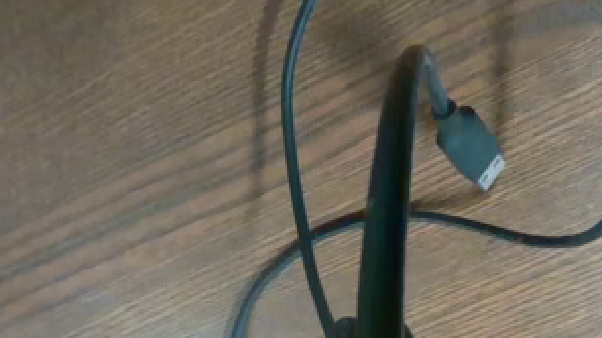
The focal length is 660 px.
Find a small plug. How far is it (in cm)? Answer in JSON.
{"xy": [470, 145], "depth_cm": 23.1}
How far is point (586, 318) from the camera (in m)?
0.242
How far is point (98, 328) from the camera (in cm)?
27.4
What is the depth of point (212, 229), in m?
0.259
